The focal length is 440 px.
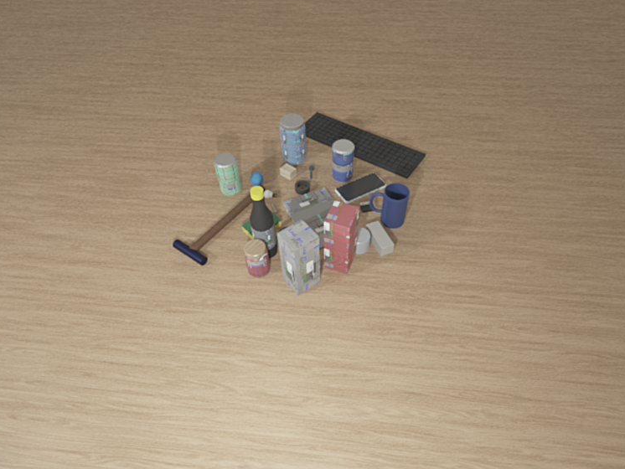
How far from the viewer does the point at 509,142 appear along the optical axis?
1494 millimetres

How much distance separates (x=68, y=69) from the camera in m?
1.89

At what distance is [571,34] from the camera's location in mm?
1955

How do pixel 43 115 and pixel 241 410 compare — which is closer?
pixel 241 410

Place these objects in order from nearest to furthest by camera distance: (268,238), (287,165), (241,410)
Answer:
1. (241,410)
2. (268,238)
3. (287,165)

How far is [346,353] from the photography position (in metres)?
1.02

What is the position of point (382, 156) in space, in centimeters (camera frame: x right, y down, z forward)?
(22.8, -25.5, 144.2)

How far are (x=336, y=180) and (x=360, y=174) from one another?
8.5 centimetres

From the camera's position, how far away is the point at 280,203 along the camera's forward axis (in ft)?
4.40

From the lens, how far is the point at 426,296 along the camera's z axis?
1116 millimetres

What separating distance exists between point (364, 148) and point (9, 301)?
111.3 cm

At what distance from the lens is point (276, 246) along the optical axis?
1.21 m

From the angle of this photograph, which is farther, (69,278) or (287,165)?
(287,165)

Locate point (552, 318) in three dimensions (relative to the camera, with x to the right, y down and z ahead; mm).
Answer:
(581, 204, 1068)

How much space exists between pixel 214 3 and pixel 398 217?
66.94 inches

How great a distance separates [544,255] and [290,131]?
80.1 cm

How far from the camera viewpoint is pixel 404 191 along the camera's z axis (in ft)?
4.02

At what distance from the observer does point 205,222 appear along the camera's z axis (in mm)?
1300

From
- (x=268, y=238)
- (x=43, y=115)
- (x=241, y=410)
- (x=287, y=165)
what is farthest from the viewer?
(x=43, y=115)

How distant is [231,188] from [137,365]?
56.9cm

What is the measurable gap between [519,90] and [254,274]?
1.27m

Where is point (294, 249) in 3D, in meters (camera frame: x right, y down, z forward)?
(-0.040, 0.035, 0.987)
